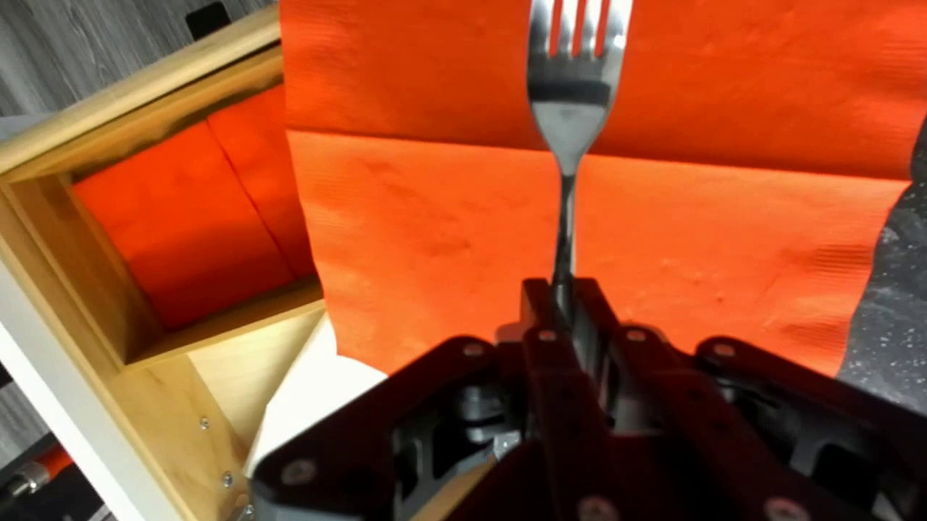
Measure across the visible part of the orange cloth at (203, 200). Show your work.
Real size ≈ 12.7 cm
Edges: (176, 135), (244, 299)
Size in the image = √((244 - 176)² + (299 - 135)²) = 178 px
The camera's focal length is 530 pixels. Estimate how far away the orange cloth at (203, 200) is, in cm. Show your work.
Depth = focal length · real size / size in the image = 530 · 12.7 / 178 = 37.8 cm
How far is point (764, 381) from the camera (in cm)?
11.0
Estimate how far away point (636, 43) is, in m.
0.193
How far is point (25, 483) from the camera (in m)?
0.402
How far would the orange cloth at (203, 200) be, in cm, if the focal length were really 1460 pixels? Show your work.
Depth = focal length · real size / size in the image = 1460 · 12.7 / 178 = 104.2 cm
